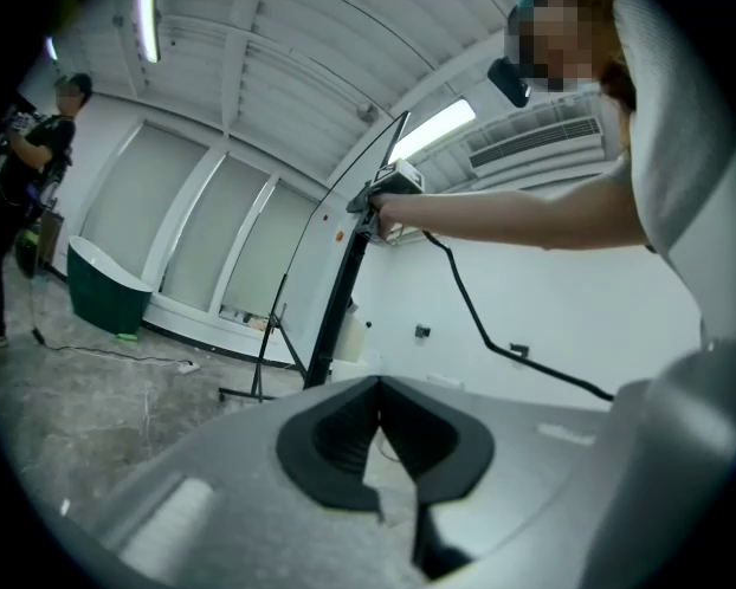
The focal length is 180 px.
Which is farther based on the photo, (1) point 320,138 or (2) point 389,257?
(2) point 389,257

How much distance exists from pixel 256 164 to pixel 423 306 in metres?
2.819

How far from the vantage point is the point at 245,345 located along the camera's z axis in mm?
1772

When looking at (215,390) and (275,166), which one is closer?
(215,390)

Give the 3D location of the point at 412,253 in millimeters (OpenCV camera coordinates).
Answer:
(661, -609, 2575)

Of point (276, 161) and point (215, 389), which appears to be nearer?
point (215, 389)

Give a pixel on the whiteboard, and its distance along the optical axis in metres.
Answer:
(340, 285), 0.300 metres

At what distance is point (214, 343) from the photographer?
1.577 m

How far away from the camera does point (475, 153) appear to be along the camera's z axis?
115.8cm

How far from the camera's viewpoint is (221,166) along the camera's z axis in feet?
5.147

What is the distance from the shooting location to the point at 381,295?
278.1 cm

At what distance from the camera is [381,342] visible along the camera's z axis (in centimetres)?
240.2

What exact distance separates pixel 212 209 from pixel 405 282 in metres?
2.663

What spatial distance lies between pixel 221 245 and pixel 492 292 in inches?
115.67

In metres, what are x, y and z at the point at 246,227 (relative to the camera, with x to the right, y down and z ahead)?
(-1.454, -0.797, 1.821)

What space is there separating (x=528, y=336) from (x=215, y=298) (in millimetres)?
3008

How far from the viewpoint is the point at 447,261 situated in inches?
79.78

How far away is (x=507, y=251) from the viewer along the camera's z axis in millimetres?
1485
